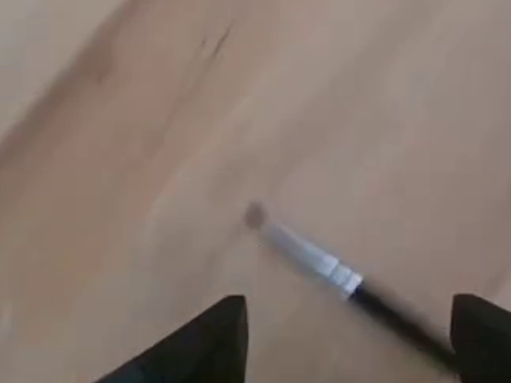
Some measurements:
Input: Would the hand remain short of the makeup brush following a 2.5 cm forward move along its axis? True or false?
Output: true
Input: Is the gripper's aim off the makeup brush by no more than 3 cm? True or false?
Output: true
